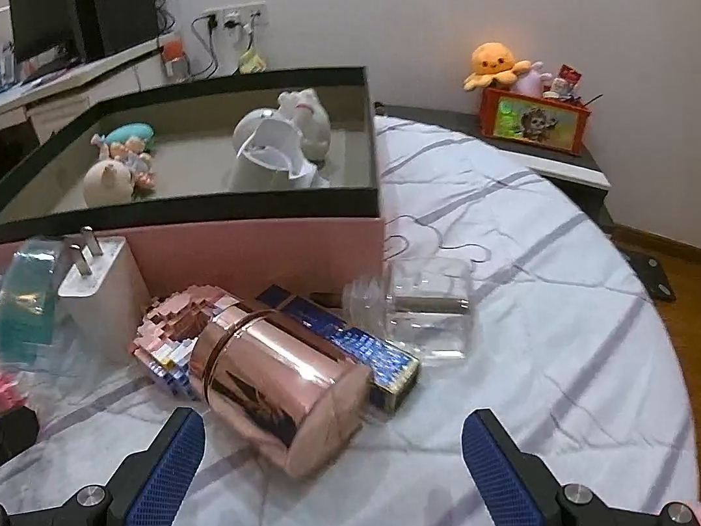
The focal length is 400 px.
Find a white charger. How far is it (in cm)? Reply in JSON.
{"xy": [102, 291], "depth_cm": 14.7}
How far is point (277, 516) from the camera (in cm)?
12.2
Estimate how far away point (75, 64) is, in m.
1.006
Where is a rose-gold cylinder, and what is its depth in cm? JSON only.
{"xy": [275, 380], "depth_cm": 11.7}
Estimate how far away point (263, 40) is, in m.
1.145
